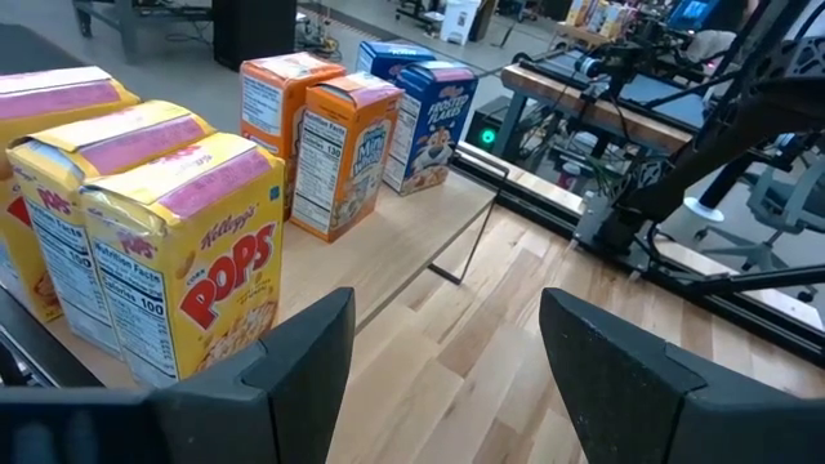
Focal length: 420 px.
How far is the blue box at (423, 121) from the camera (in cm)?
40.2
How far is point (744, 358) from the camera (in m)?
0.587
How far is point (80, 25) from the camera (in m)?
3.084
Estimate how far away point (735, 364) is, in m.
0.575
